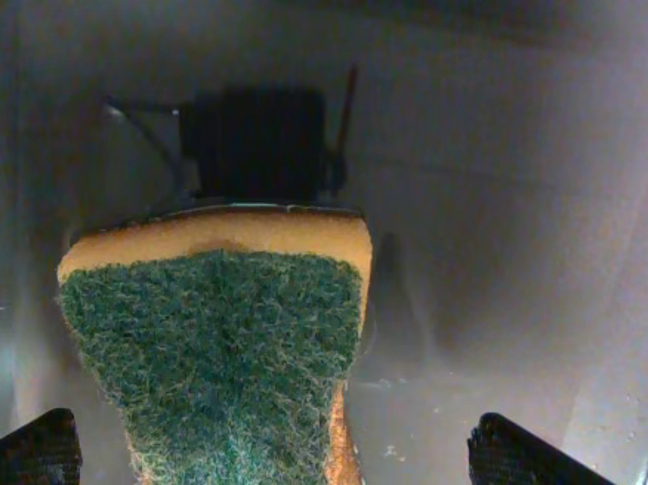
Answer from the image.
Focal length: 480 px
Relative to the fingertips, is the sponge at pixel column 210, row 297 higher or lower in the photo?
higher
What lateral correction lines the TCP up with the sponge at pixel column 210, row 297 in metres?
left 0.010 meters
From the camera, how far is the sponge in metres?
0.078 meters
